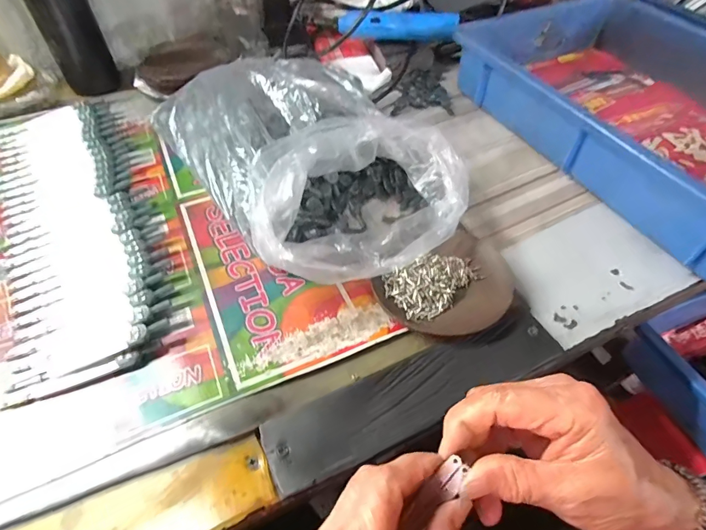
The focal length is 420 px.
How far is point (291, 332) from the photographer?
335 millimetres

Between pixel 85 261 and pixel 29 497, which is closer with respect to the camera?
pixel 29 497

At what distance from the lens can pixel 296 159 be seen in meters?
0.33

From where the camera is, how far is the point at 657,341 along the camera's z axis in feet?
1.45

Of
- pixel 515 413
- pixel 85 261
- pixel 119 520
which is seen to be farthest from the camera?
pixel 85 261

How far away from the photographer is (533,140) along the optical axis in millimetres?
492

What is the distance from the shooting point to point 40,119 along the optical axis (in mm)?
489

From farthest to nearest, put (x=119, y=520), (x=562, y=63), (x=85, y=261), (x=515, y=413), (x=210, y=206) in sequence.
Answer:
(x=562, y=63), (x=210, y=206), (x=85, y=261), (x=119, y=520), (x=515, y=413)

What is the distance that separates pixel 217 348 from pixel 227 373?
2.4 cm

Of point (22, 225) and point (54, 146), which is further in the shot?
point (54, 146)

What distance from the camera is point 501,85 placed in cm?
49.1

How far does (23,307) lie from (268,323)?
0.657 feet

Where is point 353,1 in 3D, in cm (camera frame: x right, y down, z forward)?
(0.0, -38.4, 61.2)

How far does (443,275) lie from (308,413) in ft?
0.52

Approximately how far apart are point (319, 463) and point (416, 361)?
99 mm

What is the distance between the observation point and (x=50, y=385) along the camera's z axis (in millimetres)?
299

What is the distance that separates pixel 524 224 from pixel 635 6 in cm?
42.7

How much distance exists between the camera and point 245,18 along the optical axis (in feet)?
1.83

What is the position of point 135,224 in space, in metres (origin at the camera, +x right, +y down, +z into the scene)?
(-0.200, -0.037, 0.384)

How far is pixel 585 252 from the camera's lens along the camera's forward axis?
0.39m

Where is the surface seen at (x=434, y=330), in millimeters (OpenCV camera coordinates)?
(63, 50, 324)

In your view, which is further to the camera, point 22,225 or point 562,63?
point 562,63

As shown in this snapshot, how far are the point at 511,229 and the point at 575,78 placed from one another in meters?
0.35
